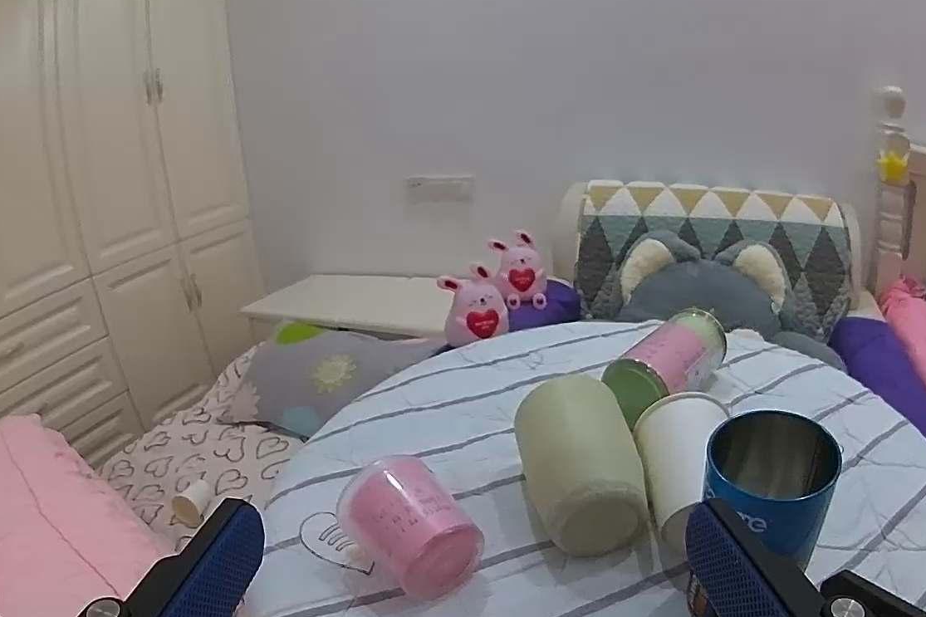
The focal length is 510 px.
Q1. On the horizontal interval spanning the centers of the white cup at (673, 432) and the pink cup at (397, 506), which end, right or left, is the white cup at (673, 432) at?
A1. right

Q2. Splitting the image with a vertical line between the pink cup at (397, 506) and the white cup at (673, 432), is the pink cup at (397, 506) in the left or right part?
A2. left

